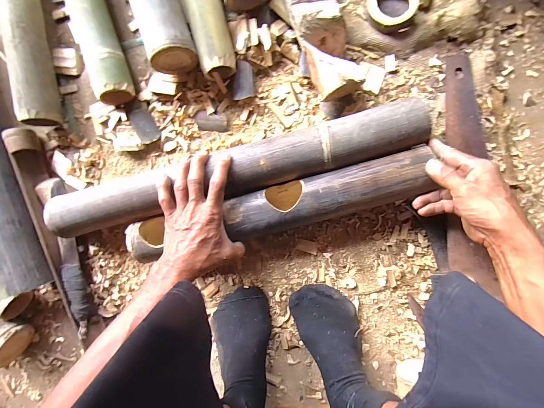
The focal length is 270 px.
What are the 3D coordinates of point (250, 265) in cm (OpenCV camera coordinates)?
(-4.0, 11.2, 49.5)

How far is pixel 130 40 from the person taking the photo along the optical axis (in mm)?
466

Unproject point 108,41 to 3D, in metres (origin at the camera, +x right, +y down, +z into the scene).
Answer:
(-0.261, -0.260, 0.435)

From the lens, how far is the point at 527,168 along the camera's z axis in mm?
455

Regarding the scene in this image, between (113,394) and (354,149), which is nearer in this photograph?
(113,394)

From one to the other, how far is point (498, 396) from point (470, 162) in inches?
10.21

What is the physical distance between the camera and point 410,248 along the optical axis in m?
0.473

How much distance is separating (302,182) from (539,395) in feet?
1.043

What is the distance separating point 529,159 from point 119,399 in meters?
0.637

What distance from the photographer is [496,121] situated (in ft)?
1.463

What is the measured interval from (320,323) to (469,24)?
1.757ft

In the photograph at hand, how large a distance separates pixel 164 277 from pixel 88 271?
248 mm

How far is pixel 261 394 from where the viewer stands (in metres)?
0.460

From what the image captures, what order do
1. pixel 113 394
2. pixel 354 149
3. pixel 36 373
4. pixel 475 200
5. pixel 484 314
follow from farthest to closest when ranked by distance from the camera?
pixel 36 373 > pixel 354 149 > pixel 475 200 > pixel 484 314 > pixel 113 394

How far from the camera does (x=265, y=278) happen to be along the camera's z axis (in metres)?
0.498

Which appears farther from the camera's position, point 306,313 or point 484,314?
point 306,313

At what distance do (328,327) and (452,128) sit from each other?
1.275ft

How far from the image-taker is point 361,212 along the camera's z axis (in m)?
0.470

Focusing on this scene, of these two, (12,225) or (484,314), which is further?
(12,225)

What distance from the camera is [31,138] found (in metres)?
0.463

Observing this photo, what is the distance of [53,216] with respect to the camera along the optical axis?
424mm

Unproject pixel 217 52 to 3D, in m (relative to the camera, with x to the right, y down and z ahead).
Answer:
(-0.083, -0.229, 0.411)

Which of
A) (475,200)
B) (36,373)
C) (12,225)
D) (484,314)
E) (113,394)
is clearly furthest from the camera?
(36,373)
